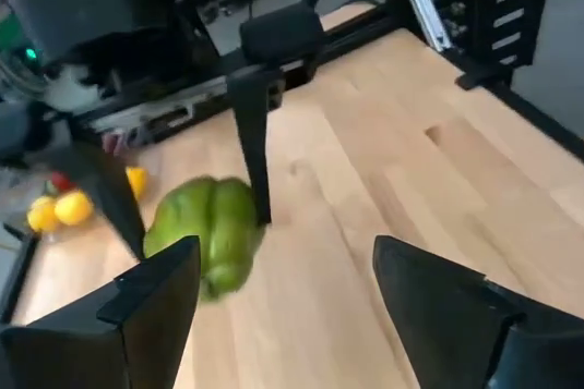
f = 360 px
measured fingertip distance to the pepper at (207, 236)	0.060m
